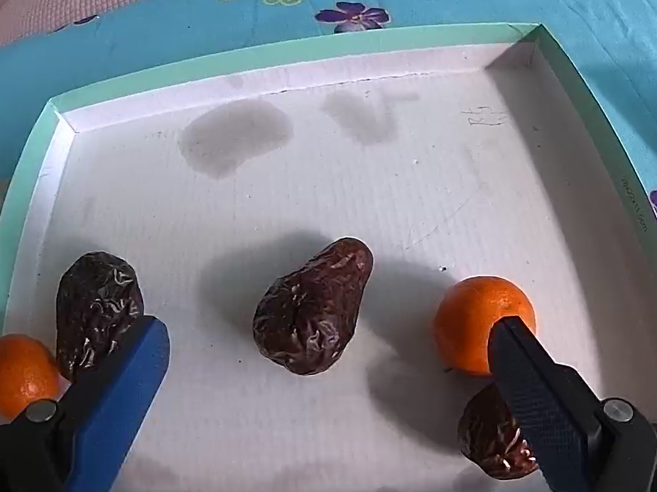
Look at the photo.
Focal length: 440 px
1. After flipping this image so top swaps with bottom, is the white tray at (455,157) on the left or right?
right
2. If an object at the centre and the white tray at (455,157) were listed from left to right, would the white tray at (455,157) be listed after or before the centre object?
after
